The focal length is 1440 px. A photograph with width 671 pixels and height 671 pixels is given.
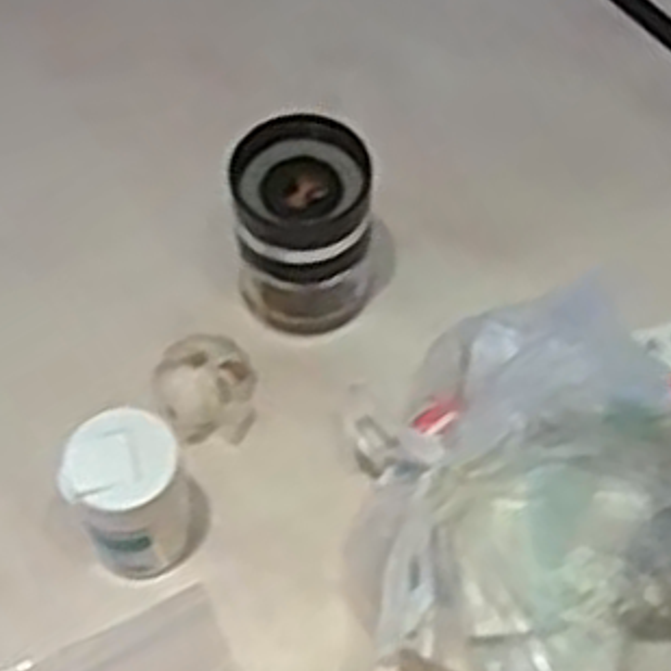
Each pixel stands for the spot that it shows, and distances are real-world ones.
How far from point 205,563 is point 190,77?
12.69 inches

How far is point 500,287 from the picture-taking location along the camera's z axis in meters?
0.814

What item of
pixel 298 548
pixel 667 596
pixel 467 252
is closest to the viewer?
pixel 667 596

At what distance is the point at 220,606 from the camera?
69.6 centimetres

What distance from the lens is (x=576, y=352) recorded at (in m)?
0.686

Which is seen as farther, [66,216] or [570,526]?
[66,216]

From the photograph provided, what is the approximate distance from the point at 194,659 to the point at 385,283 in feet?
0.790

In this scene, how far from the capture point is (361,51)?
0.909 metres

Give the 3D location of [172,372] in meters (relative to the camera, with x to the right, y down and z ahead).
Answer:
(-0.083, 0.019, 0.743)

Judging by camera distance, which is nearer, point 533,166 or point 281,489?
point 281,489

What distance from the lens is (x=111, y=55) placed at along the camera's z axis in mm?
901

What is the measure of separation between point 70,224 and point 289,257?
162 mm

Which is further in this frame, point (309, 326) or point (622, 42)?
point (622, 42)

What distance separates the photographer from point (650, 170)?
2.747 feet

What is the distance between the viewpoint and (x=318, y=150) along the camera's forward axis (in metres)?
0.740

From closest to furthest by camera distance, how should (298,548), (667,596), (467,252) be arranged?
1. (667,596)
2. (298,548)
3. (467,252)

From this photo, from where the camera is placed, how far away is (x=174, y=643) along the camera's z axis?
2.250ft

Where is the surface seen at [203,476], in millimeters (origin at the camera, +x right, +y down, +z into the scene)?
(-68, 73, 752)

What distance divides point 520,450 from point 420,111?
0.285 metres

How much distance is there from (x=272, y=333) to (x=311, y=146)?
0.113m

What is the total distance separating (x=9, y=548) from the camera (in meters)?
0.724

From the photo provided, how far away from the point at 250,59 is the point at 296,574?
343mm

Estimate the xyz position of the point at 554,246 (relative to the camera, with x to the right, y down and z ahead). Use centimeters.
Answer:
(12.5, -5.1, 81.8)
